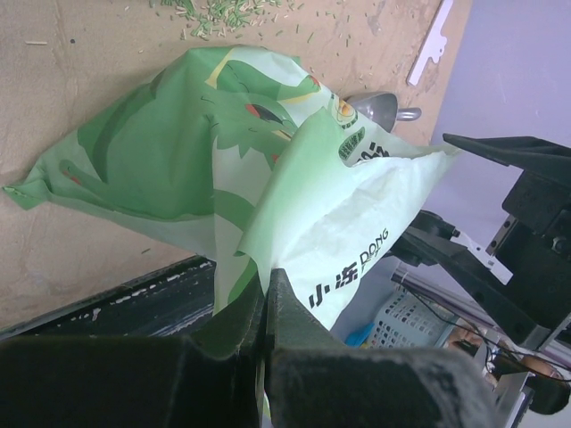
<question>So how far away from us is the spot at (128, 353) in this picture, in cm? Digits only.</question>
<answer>3.2</answer>
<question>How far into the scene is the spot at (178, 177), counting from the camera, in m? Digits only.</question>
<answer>0.193</answer>
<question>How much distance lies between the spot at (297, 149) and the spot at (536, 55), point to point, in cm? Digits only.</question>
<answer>71.8</answer>
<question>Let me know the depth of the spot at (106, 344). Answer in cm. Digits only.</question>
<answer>3.3</answer>
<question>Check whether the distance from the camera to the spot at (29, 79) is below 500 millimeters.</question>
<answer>yes</answer>
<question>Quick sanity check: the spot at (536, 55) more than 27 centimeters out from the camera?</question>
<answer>yes</answer>
